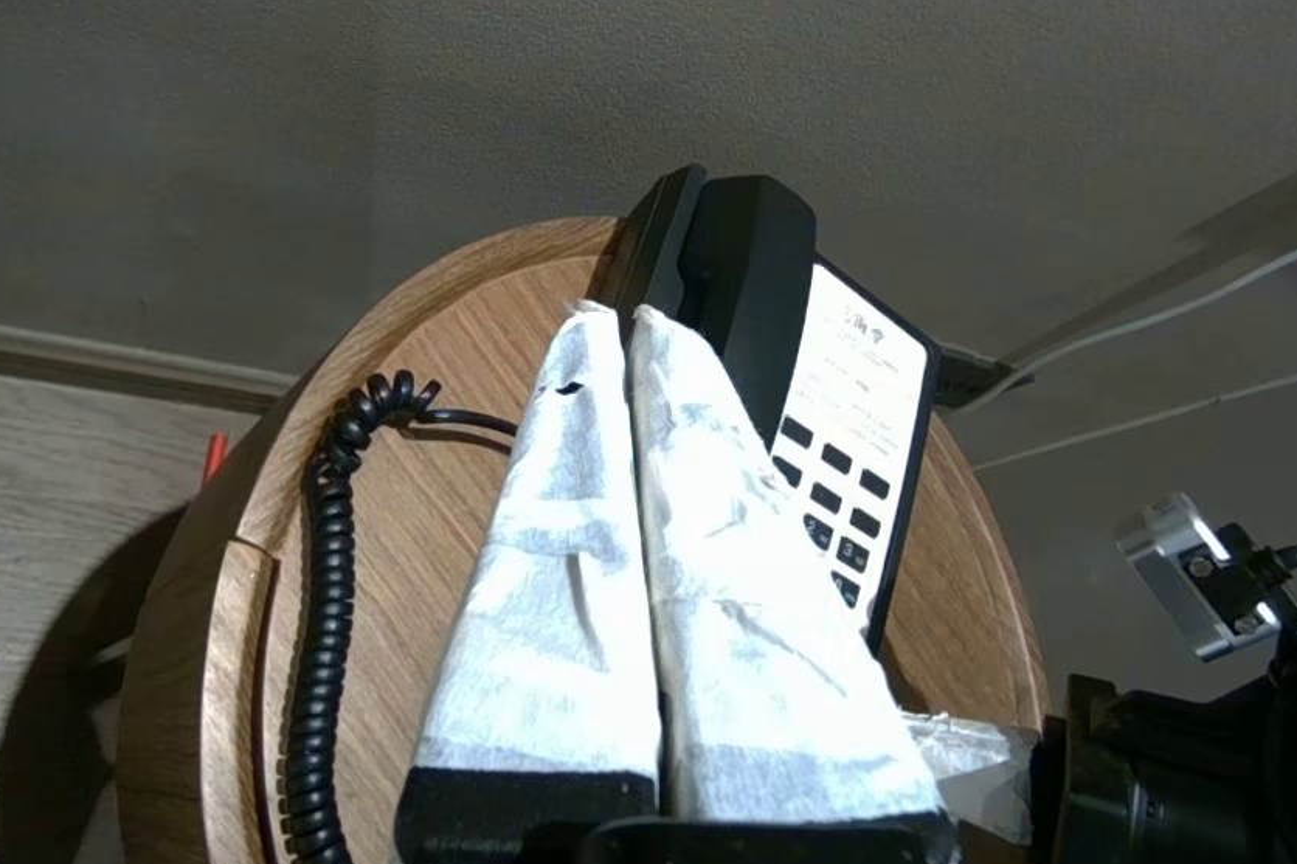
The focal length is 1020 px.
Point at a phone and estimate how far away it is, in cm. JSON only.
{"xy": [832, 368], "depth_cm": 41.3}
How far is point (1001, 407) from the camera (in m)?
1.002
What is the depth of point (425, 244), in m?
0.668
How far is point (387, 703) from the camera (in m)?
0.336
